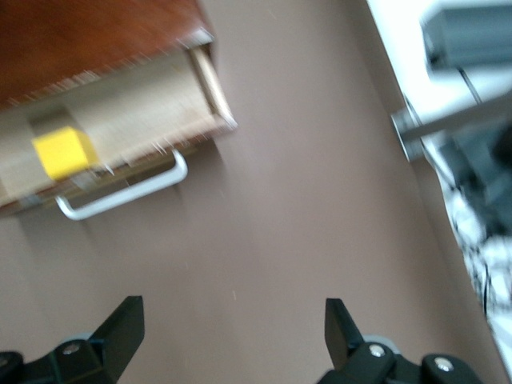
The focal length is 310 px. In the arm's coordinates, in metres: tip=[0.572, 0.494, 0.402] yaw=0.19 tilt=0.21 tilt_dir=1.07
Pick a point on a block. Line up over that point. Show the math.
Block: pixel (63, 152)
Spot straight below the gripper: (220, 236)
Gap right in the image ≈ -0.195 m
Gap up in the image ≈ 0.123 m
Image right, in the arm's axes = (cos(yaw), sin(yaw)) = (cos(0.19), sin(0.19)) = (0.982, 0.189)
Image up, in the arm's axes = (-sin(yaw), cos(yaw)) = (-0.189, 0.982)
Move = gap right × image right + gap up × image up = -0.195 × (0.982, 0.189) + 0.123 × (-0.189, 0.982) = (-0.215, 0.084) m
Target = tip + move = (0.572, 0.494) + (-0.215, 0.084) = (0.357, 0.578) m
Distance to move = √((-0.215)² + 0.084²) = 0.231 m
Already lined up (within 0.02 m)? 0.231 ≥ 0.02, so no
